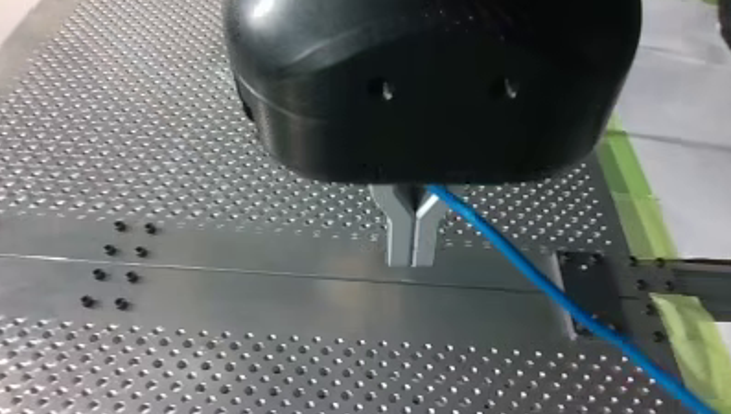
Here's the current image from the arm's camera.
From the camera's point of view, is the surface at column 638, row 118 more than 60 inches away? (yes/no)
No
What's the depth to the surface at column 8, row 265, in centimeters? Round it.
53 centimeters
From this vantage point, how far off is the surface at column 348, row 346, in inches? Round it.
19 inches
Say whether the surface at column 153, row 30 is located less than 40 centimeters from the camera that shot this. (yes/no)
No
